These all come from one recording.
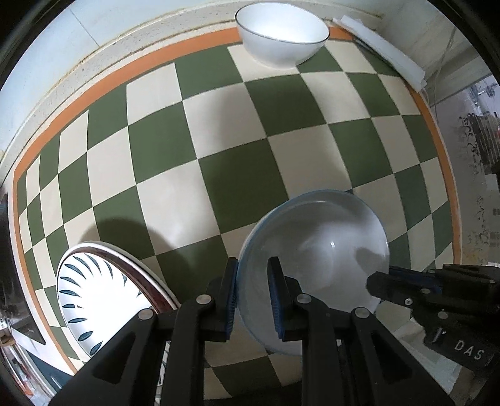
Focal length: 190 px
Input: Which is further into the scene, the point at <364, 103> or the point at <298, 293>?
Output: The point at <364, 103>
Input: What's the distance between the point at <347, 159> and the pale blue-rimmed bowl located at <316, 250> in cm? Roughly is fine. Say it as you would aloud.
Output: Eleven centimetres
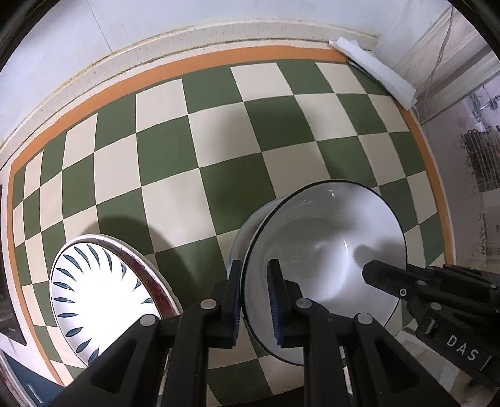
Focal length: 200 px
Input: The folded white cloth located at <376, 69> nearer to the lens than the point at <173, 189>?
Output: No
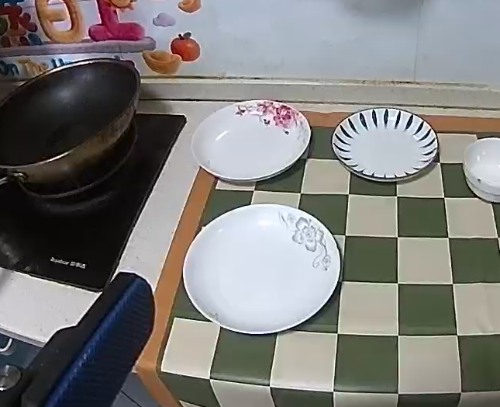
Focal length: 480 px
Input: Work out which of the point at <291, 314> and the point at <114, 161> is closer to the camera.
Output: The point at <291, 314>
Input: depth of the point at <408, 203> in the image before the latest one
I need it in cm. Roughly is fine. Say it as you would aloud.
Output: Twenty-four centimetres
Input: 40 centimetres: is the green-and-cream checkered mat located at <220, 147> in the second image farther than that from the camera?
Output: No
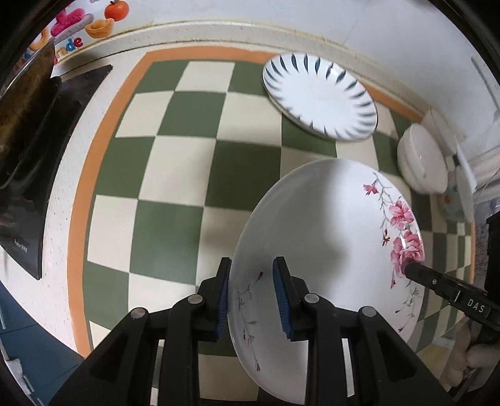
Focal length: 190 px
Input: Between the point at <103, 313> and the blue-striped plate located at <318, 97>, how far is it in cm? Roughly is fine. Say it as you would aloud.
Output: Forty-one centimetres
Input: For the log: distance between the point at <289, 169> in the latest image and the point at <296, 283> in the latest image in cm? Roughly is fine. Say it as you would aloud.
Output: Fifteen centimetres
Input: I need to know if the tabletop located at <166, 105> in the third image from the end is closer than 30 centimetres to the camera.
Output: Yes
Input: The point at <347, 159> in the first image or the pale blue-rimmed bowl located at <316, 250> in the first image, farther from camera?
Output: The point at <347, 159> in the first image
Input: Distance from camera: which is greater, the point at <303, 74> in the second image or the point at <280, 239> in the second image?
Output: The point at <303, 74> in the second image
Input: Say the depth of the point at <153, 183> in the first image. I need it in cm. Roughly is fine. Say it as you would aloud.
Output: Eighteen centimetres
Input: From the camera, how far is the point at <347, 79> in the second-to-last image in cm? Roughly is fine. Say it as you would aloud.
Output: Eighty-six centimetres
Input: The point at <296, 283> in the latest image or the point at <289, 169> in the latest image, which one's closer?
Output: The point at <296, 283> in the latest image
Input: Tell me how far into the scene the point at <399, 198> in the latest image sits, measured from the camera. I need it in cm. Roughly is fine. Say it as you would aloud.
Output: Fifteen centimetres
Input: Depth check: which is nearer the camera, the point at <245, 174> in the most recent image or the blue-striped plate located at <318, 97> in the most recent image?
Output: The point at <245, 174> in the most recent image
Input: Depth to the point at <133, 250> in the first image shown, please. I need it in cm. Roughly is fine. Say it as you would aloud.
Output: Eighteen centimetres
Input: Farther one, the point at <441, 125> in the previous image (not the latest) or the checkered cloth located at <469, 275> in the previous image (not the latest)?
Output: The point at <441, 125> in the previous image (not the latest)
